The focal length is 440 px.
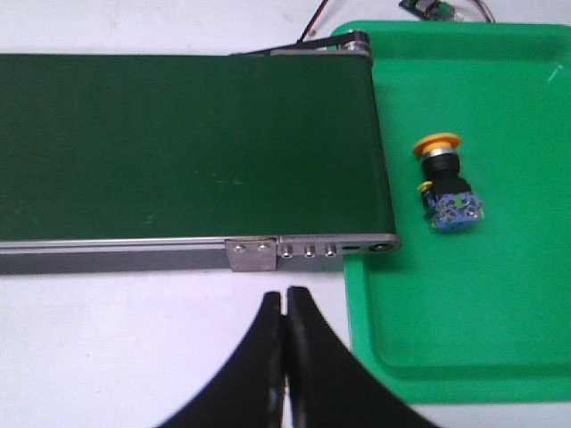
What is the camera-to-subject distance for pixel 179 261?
0.318 metres

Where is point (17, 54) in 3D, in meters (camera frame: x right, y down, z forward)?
(-0.192, -0.107, 0.320)

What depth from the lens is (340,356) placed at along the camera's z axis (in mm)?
80

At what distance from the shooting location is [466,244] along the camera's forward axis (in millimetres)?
350

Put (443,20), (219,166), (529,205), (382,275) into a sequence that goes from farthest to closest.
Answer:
(443,20), (529,205), (382,275), (219,166)

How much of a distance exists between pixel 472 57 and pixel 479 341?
266mm

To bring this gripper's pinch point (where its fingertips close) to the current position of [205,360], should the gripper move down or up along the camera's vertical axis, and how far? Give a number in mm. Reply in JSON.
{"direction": "down", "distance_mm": 78}

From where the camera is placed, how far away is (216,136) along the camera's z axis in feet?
0.998

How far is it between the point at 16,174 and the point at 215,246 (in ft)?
0.445

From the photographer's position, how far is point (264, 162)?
0.298 metres

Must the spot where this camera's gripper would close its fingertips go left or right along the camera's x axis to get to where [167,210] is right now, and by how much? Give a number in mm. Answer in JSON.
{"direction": "left", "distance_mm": 77}

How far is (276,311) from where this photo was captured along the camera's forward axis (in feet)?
0.323

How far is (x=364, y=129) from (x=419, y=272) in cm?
11.9

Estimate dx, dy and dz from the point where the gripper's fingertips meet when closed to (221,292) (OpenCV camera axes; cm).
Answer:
(-4.9, 3.4, 21.2)

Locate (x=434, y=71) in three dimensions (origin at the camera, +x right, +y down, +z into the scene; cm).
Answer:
(14.4, -12.6, 42.2)

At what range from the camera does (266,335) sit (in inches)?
3.44

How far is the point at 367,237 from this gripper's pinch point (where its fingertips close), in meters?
0.170

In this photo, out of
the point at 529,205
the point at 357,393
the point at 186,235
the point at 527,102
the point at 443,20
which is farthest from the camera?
the point at 443,20

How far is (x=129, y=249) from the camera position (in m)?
0.274

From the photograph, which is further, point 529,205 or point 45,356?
point 529,205

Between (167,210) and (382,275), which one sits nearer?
(167,210)

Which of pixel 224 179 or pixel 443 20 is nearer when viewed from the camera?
pixel 224 179

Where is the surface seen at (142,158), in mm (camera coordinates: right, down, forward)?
(-94, -30, 294)

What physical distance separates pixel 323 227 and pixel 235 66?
5.57 inches

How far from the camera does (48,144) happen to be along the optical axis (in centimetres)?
29.4

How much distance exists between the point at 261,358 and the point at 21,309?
0.993ft

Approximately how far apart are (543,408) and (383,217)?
17.5 centimetres
